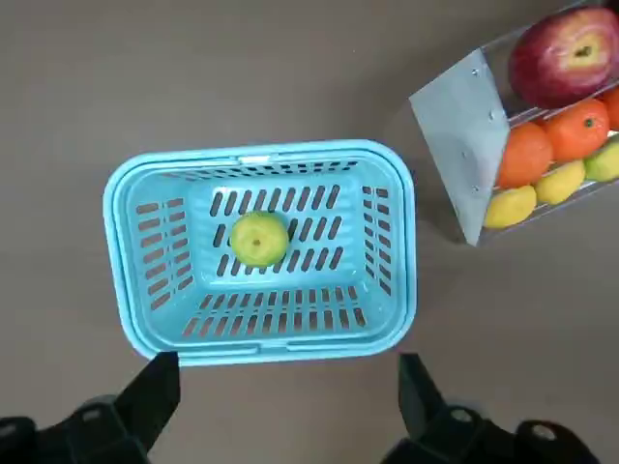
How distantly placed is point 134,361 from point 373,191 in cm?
46.6

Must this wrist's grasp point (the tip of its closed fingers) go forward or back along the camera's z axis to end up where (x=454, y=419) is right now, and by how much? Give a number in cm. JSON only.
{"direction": "back", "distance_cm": 6.1}

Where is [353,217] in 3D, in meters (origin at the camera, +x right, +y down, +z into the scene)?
(0.064, -0.029, 0.567)

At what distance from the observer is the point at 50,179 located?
0.555 meters

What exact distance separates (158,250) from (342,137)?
0.980 ft

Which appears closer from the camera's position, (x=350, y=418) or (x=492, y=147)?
(x=492, y=147)

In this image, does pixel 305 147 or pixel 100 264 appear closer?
pixel 305 147

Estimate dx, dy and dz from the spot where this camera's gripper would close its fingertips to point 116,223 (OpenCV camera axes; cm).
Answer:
(-19.6, -6.5, 23.5)

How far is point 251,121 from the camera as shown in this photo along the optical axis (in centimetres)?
54.4

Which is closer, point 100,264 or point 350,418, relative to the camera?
point 100,264

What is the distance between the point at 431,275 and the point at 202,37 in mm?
486

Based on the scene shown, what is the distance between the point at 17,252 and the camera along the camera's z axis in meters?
0.573

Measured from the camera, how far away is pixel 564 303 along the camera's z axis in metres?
0.594

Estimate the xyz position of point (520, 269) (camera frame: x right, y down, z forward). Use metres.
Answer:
(0.329, 0.050, 0.584)

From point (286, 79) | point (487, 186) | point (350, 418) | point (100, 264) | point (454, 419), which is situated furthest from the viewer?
point (350, 418)

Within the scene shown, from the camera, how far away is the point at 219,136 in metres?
0.547

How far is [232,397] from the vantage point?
0.618m

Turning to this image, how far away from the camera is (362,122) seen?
0.545 m

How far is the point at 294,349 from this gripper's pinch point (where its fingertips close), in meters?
0.268

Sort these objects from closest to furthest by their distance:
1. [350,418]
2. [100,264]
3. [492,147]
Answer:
[492,147] < [100,264] < [350,418]

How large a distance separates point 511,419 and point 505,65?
0.568 meters

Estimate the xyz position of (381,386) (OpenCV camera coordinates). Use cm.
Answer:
(11.6, 24.5, 61.6)

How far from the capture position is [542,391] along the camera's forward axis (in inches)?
24.39

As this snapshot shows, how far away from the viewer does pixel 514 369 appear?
0.613 m

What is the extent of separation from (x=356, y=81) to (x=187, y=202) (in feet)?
0.989

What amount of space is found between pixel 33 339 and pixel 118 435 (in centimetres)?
66.1

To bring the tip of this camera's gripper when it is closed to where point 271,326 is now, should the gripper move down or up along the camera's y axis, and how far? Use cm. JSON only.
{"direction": "down", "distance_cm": 5.8}
